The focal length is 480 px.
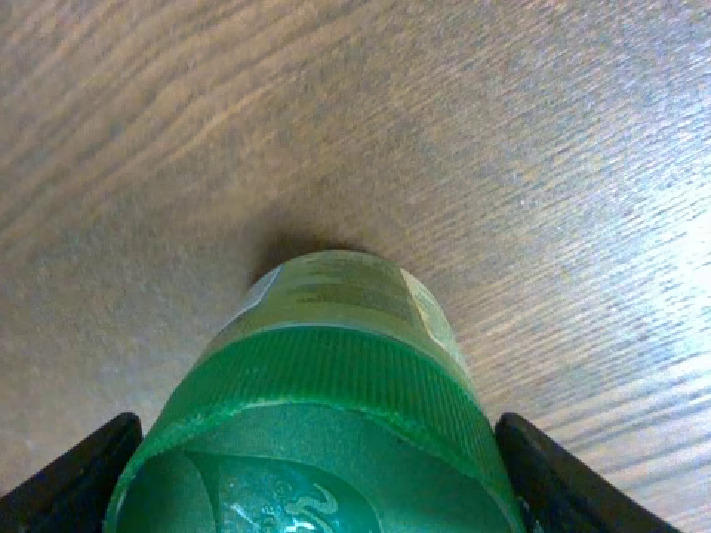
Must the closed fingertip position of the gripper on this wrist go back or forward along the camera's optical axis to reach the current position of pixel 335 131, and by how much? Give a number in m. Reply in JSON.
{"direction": "forward", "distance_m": 0.041}

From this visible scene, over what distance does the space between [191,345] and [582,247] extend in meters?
0.12

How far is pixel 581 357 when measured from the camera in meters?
0.15

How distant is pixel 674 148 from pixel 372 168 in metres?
0.08

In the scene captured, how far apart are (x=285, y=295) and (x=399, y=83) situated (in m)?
0.07

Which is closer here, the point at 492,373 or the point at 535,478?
the point at 535,478

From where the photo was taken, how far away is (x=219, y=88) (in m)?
0.13

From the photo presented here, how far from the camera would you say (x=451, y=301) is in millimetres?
147

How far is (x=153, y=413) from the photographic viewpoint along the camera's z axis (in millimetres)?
163

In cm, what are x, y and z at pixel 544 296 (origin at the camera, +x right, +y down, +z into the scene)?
(5.5, 0.9, 14.5)

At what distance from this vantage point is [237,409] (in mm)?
65

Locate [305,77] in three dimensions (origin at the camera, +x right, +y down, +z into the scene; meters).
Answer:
(-0.014, -0.052, 0.132)

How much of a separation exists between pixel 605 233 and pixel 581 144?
0.03m

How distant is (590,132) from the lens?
0.436 feet

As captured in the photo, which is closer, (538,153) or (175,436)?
(175,436)

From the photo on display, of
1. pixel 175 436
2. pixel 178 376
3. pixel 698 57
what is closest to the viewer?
pixel 175 436

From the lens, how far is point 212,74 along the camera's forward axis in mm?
132

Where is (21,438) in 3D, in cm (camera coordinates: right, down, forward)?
(-12.6, 6.5, 16.9)

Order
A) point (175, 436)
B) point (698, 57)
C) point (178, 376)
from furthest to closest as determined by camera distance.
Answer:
point (178, 376) → point (698, 57) → point (175, 436)

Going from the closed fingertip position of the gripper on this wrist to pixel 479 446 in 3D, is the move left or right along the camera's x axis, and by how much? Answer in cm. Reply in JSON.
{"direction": "right", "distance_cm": 2.7}

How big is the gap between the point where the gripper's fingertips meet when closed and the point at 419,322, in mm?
33

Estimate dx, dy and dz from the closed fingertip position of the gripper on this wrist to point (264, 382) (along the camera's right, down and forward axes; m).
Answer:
(-0.004, -0.018, -0.027)

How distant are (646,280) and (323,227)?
0.304ft

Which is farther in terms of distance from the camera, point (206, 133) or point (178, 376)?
point (178, 376)

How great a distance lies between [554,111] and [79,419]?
0.603 feet

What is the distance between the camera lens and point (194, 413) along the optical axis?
66 millimetres

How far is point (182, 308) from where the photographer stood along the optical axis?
15.2 cm
